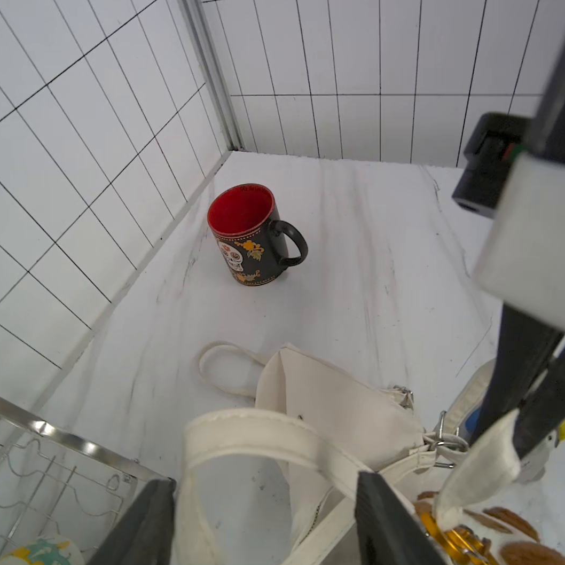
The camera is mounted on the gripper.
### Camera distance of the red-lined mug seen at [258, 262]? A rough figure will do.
52 centimeters.

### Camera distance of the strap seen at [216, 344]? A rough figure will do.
52 centimeters.

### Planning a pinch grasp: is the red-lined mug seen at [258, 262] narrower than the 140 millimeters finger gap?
Yes

